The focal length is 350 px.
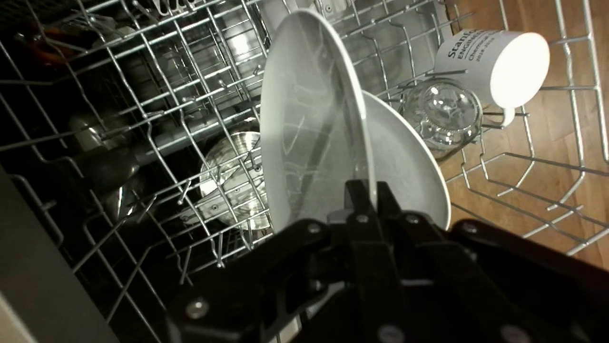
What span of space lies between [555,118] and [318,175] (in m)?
1.436

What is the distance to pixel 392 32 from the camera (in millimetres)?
451

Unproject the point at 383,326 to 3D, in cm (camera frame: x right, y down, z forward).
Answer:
(1.6, 3.1, 7.1)

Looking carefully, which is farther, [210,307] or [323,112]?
[323,112]

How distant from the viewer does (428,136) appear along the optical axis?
13.27 inches

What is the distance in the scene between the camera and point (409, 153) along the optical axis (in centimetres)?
32.5

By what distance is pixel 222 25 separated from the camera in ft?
1.408

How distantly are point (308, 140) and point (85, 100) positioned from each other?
30.8cm

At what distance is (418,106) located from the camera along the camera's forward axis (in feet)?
1.095

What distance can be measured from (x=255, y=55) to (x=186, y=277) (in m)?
0.297

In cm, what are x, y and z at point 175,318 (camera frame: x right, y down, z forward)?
(-3.0, 3.4, 8.0)

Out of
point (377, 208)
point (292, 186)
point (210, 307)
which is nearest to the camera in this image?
point (210, 307)

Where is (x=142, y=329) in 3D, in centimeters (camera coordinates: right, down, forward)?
(-17.3, 16.5, 36.8)

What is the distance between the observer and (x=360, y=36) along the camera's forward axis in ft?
1.478

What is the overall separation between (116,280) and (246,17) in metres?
0.333

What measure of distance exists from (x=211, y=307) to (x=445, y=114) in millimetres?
305

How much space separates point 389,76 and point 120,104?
33.4 cm

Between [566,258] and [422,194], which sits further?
[422,194]

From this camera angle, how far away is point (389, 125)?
0.322m

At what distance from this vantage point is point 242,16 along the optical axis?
429 millimetres

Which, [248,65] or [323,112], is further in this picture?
[248,65]

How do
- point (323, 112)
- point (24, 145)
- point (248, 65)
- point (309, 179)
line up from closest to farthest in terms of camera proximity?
point (323, 112), point (309, 179), point (24, 145), point (248, 65)

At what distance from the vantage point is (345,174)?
0.634 feet
